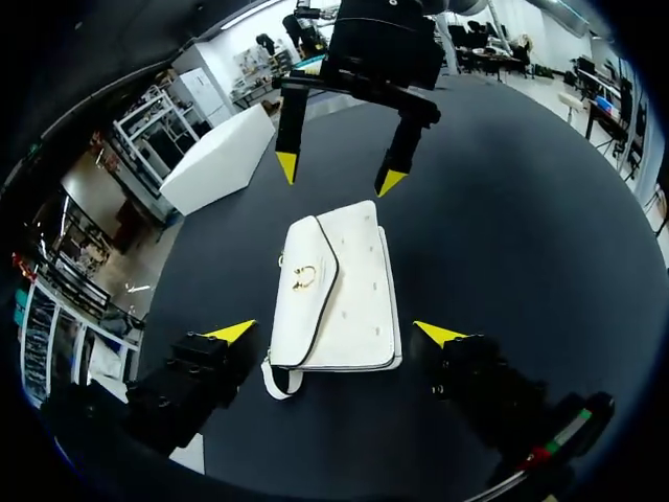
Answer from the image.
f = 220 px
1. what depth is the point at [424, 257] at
0.277 m
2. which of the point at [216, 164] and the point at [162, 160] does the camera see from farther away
the point at [162, 160]
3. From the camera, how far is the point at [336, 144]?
0.533 m
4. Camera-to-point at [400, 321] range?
0.243 m
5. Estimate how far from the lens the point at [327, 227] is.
0.286 m
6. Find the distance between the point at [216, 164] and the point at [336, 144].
0.323 m
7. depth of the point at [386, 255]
0.257 m
